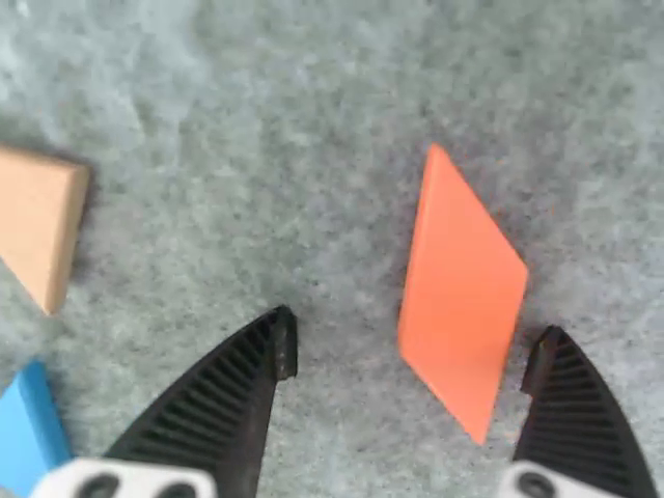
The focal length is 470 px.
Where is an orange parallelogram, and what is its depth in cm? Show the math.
Location: (462, 292)
Edge pixels: (405, 285), (521, 305)
Size in the image = sqrt((521 - 405)^2 + (305 - 285)^2) = 118 px
Real size ≈ 2.9 cm
Depth = focal length * real size / size in the image = 470 * 2.9 / 118 = 11.6 cm
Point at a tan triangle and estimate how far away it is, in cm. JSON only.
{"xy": [42, 222], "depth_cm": 10.8}
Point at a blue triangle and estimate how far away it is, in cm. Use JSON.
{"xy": [21, 425], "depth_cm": 12.5}
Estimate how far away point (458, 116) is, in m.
0.102
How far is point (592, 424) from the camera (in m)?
0.087
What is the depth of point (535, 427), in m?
0.089
